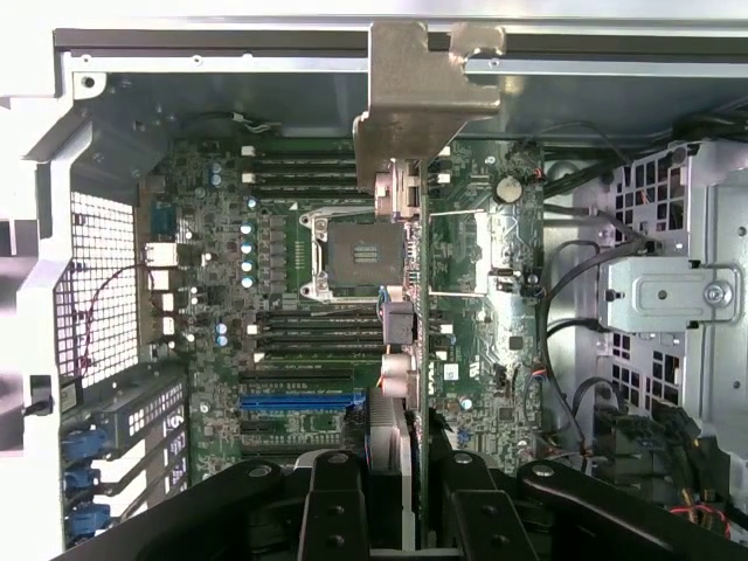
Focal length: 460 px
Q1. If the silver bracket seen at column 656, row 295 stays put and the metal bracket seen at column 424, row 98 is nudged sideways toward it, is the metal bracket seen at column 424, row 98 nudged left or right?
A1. right

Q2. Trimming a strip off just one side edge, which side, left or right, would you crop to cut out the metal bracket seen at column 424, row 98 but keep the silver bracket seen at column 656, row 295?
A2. left

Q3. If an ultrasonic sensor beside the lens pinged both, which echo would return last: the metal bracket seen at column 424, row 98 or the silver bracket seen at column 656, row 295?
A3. the silver bracket

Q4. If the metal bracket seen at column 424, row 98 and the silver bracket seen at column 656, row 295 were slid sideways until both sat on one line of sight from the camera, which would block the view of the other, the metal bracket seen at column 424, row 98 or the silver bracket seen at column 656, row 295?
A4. the metal bracket

